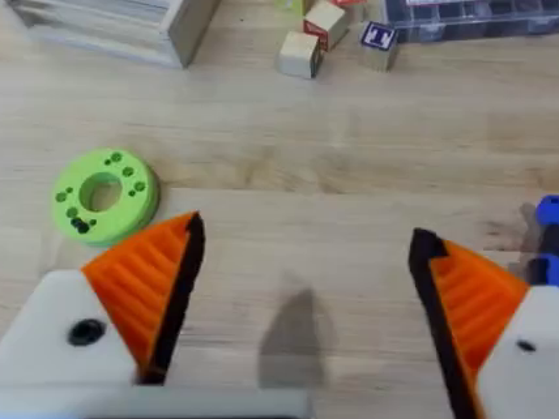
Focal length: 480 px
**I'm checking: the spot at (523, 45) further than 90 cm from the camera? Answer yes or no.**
no

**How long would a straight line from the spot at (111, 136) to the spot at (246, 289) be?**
20.0 cm

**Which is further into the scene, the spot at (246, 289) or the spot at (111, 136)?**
the spot at (111, 136)

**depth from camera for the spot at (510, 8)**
43.2 cm

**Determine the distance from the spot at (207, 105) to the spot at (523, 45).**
31.3 cm

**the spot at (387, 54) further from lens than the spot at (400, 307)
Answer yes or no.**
yes

